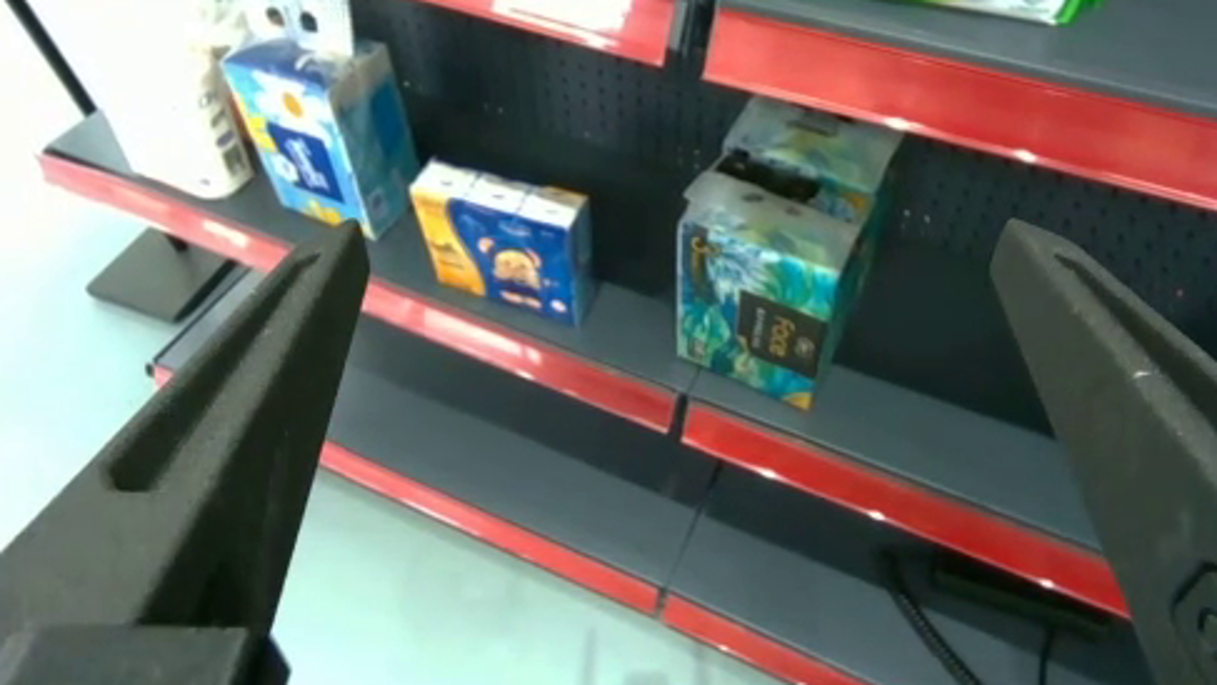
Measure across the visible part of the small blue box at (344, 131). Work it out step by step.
Physical span: about 15.7 cm
Edges: (260, 157), (403, 114)
Span in the image = sqrt((403 - 260)^2 + (157 - 114)^2) = 149 px
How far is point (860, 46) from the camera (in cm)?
42.2
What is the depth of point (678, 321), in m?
0.717
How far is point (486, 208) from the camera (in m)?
0.705
